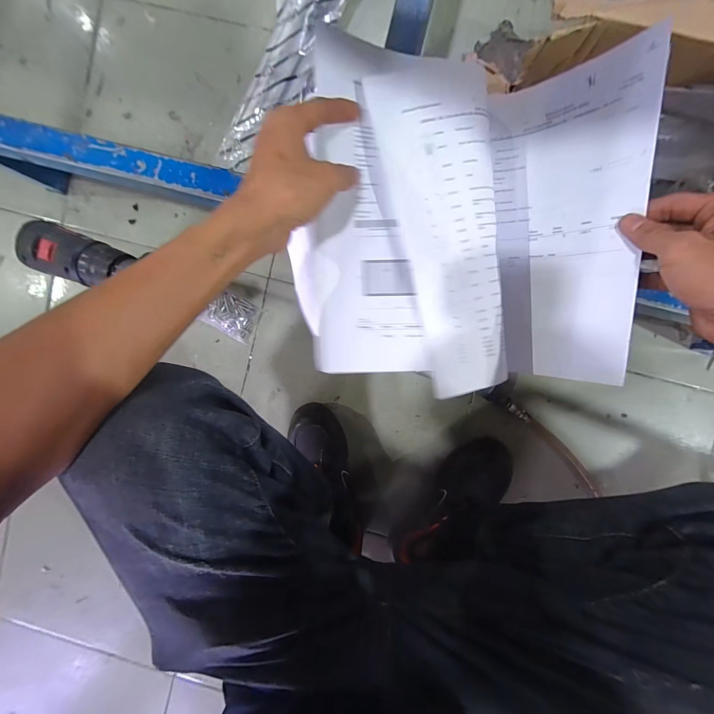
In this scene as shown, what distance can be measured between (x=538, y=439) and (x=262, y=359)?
1.658 ft

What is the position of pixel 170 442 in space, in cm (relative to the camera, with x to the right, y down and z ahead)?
(-11.1, 5.1, 19.2)

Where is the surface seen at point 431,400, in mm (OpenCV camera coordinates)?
(132, 78, 575)

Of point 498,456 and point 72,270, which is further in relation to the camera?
point 498,456

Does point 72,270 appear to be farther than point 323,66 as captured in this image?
Yes

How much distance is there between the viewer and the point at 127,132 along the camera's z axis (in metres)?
0.562

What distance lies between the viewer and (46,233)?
1.183 feet

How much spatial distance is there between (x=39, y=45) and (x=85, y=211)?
277mm

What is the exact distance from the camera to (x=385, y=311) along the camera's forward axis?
0.986 feet

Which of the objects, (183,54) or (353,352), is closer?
(353,352)

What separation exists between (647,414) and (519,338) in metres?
0.376

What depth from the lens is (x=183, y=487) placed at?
0.645 feet

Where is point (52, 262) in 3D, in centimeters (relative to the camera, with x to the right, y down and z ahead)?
(-34.2, -10.6, 36.2)

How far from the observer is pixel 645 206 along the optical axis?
0.269 metres

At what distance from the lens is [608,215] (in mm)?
290

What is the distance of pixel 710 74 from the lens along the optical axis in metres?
0.370

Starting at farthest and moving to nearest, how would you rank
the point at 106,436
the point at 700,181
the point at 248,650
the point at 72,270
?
the point at 700,181
the point at 72,270
the point at 248,650
the point at 106,436

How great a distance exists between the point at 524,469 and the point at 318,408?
14.68 inches

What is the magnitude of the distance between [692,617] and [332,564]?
0.268 metres

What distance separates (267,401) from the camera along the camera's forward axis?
58.8cm

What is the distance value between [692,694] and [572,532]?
0.102 meters

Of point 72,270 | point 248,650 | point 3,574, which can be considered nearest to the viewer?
point 248,650

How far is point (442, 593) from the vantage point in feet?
1.112
